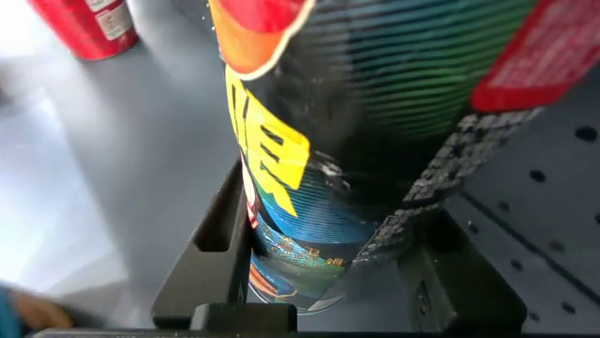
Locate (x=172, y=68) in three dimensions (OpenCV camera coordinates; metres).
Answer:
(-0.139, -0.109, 0.339)

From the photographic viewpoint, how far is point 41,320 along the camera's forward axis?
0.571 ft

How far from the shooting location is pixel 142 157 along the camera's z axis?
26.7 cm

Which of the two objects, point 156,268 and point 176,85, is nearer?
point 156,268

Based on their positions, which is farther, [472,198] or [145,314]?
[145,314]

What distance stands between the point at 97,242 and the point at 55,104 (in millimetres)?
172

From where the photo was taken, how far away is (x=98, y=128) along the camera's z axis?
0.286m

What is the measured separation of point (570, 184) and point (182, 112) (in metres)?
0.291

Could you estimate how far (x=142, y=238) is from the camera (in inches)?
8.82

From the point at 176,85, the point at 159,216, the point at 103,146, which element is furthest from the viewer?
the point at 176,85

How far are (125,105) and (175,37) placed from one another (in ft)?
0.395

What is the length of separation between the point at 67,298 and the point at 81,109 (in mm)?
185

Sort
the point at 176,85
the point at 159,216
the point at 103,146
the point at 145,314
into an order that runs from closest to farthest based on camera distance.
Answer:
1. the point at 145,314
2. the point at 159,216
3. the point at 103,146
4. the point at 176,85

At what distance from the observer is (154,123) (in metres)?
0.290

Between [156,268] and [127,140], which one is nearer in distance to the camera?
[156,268]

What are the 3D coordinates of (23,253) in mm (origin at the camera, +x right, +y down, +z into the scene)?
(-195, 62, 216)

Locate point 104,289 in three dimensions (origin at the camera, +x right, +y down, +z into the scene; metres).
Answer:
(-0.130, 0.082, 0.203)

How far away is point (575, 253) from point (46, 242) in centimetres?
31.4

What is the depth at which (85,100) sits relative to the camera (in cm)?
30.7

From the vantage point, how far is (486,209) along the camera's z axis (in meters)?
0.154

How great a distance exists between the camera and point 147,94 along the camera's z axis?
31.4 cm

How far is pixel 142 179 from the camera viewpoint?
0.254 m

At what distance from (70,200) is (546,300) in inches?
12.58
